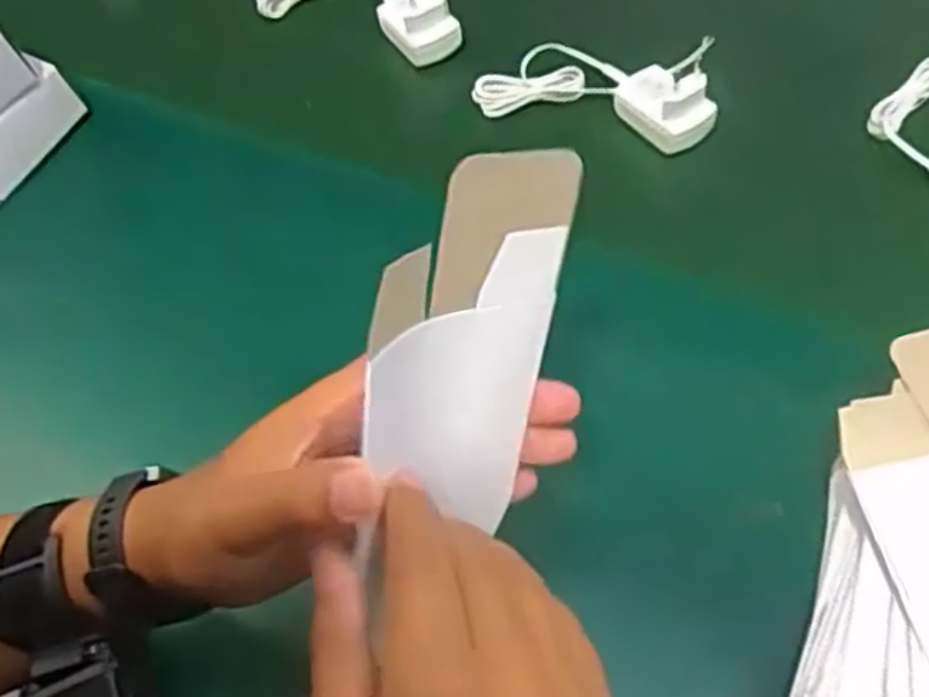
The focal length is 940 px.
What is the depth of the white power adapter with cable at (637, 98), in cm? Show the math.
Edges: (473, 102), (707, 95)
Real size ≈ 15.5 cm
Apparent size = sqrt((707 - 473)^2 + (102 - 95)^2) = 234 px
Distance = focal length * real size / apparent size = 940 * 15.5 / 234 = 62.3 cm
